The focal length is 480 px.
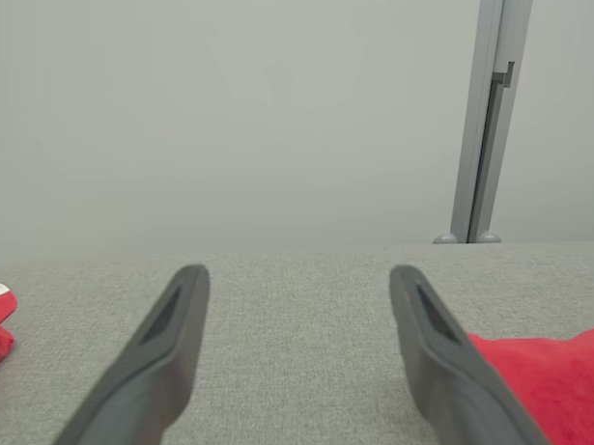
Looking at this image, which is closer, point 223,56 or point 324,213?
point 223,56

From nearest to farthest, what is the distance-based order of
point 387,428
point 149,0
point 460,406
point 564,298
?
point 460,406, point 387,428, point 564,298, point 149,0

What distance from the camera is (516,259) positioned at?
41.6 centimetres

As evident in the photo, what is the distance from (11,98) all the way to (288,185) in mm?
405

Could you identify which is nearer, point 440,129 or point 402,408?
point 402,408

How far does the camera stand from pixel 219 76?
0.66m

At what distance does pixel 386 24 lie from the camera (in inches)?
24.48

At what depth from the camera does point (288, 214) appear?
0.74 m

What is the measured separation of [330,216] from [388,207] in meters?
0.09

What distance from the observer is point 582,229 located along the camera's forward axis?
0.74 m

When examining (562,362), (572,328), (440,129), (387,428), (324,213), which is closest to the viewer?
(562,362)

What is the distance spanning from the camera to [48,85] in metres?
0.66

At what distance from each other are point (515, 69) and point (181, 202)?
515 mm

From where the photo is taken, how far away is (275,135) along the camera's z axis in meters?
0.69

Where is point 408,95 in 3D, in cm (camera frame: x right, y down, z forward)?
(15.4, -17.6, 65.8)

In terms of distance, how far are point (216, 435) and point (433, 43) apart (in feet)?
1.86

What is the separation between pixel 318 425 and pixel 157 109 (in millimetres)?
545

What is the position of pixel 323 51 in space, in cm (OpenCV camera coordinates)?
(3.6, -22.7, 63.7)

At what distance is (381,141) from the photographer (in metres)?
0.68

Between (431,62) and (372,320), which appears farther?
(431,62)

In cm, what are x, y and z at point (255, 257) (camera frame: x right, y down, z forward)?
(-3.8, 3.3, 43.9)

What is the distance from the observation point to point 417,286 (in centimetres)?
9.6

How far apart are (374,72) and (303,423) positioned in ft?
1.70
